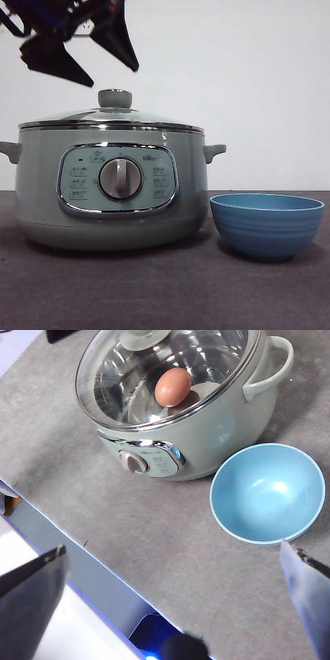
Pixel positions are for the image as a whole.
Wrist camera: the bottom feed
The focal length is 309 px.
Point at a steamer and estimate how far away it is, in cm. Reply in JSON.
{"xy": [192, 440], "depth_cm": 34.6}
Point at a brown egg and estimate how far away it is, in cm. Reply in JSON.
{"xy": [173, 386], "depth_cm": 42.1}
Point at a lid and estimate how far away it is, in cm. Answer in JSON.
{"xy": [118, 384], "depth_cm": 45.6}
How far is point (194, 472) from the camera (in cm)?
39.6
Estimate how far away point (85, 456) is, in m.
0.545
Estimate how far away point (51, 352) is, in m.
0.743
